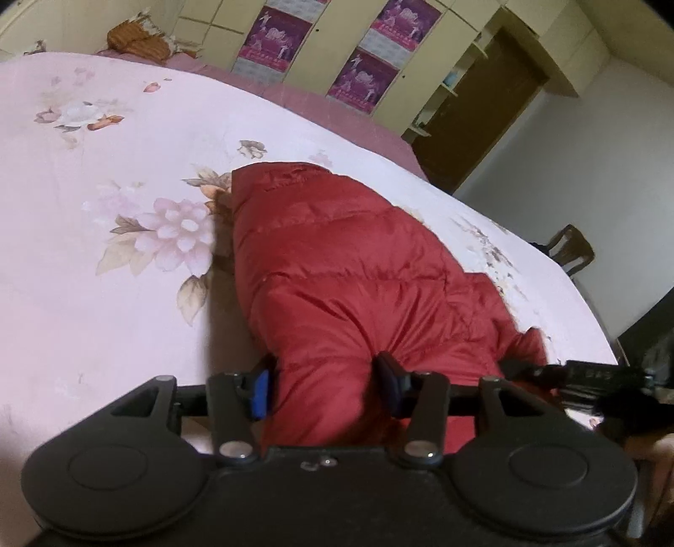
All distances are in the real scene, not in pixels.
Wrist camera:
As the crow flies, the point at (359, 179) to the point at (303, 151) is 0.10 metres.
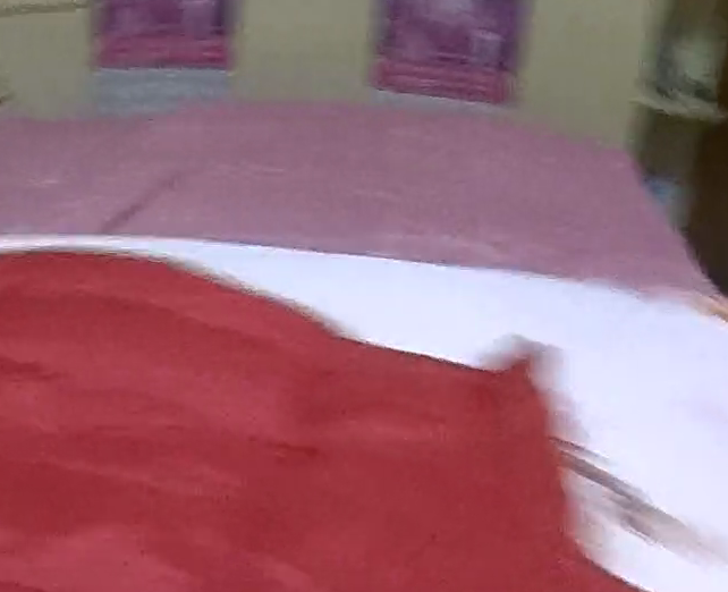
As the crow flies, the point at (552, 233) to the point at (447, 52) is 1.11 metres.
